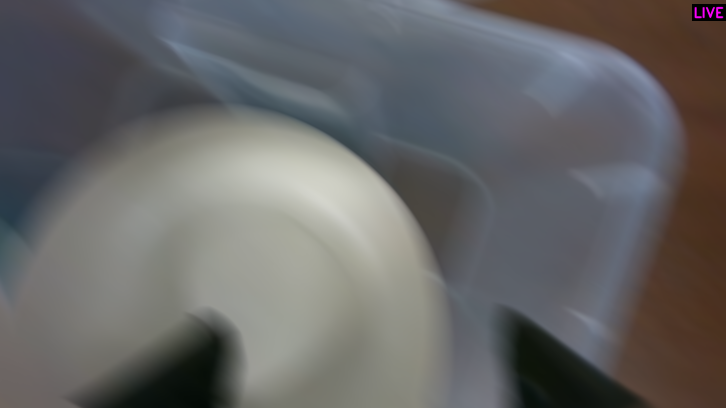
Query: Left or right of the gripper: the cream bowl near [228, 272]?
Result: Left!
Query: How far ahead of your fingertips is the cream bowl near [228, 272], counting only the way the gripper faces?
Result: The cream bowl near [228, 272] is 10.7 cm ahead.
